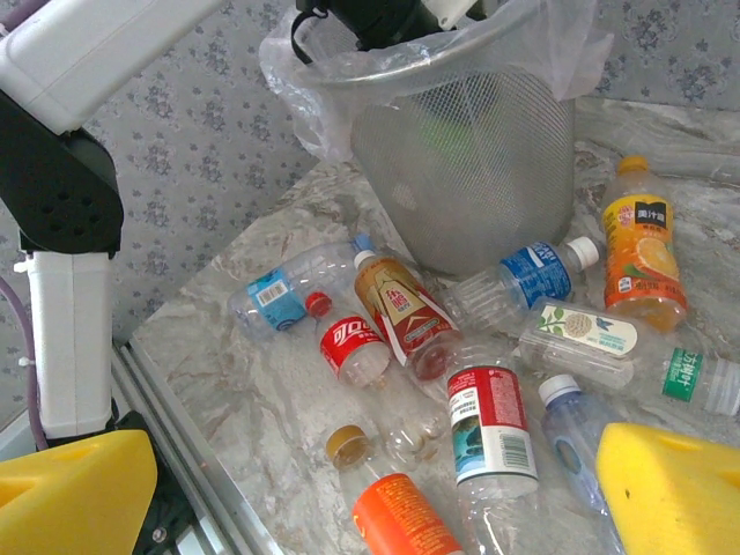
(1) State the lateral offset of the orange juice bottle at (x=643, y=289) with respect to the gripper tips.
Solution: right 23.0 cm
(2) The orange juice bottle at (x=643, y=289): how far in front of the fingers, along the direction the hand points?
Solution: 26.9 cm
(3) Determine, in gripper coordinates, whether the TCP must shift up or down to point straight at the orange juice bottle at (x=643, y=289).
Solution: down
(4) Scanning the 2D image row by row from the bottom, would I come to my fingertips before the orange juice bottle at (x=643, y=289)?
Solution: yes
